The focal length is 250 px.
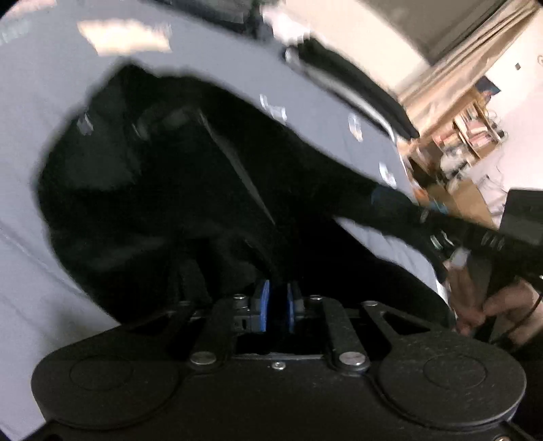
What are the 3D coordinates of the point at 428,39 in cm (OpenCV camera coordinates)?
(113.9, -136.8, 127.1)

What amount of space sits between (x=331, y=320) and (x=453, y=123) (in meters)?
2.103

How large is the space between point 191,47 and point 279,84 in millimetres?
280

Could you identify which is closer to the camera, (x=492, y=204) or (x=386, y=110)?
(x=386, y=110)

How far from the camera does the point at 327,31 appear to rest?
1367 millimetres

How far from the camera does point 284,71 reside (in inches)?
29.35

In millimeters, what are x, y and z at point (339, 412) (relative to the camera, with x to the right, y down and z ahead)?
(13, 41, 41)

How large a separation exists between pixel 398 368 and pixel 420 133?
2028 mm

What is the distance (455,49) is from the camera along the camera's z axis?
45.74 inches

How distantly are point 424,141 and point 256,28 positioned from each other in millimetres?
1569

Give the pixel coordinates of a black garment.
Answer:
(190, 190)

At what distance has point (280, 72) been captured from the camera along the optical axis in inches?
28.79

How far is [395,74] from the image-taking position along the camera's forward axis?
1.504 metres

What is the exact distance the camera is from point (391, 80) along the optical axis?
154.4 cm

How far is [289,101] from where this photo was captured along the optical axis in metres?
0.605

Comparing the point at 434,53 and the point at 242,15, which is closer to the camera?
the point at 242,15

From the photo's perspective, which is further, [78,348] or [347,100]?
[347,100]

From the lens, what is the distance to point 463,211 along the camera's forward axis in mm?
1605
